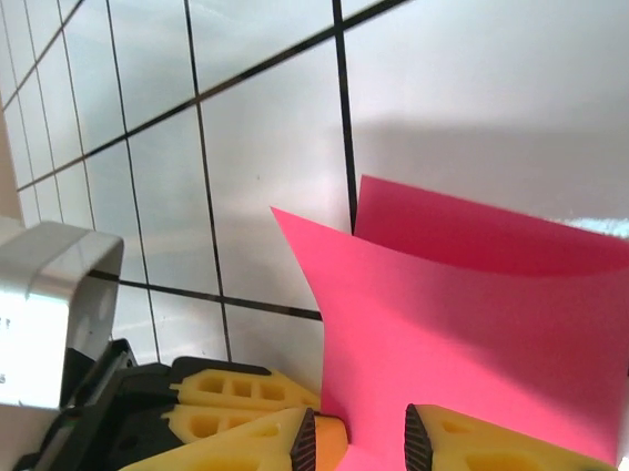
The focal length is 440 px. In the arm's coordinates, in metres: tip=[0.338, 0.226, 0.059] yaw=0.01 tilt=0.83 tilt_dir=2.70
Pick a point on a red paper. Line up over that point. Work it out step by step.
Red paper: pixel (480, 311)
Spot straight below the gripper: (474, 369)
Gap right in the image ≈ 0.001 m
Gap up in the image ≈ 0.017 m
Image right, in the arm's axes = (cos(yaw), sin(yaw)) = (cos(0.01), sin(0.01)) = (1.000, 0.010)
Image up, in the arm's axes = (-sin(yaw), cos(yaw)) = (-0.010, 1.000)
Move = gap right * image right + gap up * image up = 0.001 * (1.000, 0.010) + 0.017 * (-0.010, 1.000) = (0.001, 0.017) m
Target = tip + move = (0.338, 0.226) + (0.001, 0.017) = (0.339, 0.243) m
Distance to move = sqrt(0.001^2 + 0.017^2) = 0.017 m
Lined up to begin with (within 0.02 m)? 0.017 < 0.02, so yes
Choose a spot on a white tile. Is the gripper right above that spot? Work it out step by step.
White tile: pixel (279, 160)
Spot straight below the gripper: (474, 369)
Gap right in the image ≈ -0.087 m
Gap up in the image ≈ 0.066 m
Image right, in the arm's axes = (cos(yaw), sin(yaw)) = (cos(0.01), sin(0.01)) = (1.000, 0.010)
Image up, in the arm's axes = (-sin(yaw), cos(yaw)) = (-0.010, 1.000)
Move = gap right * image right + gap up * image up = -0.087 * (1.000, 0.010) + 0.066 * (-0.010, 1.000) = (-0.088, 0.065) m
Target = tip + move = (0.338, 0.226) + (-0.088, 0.065) = (0.250, 0.291) m
Distance to move = sqrt((-0.088)^2 + 0.065^2) = 0.109 m
Lined up (within 0.02 m)? 0.109 >= 0.02, so no
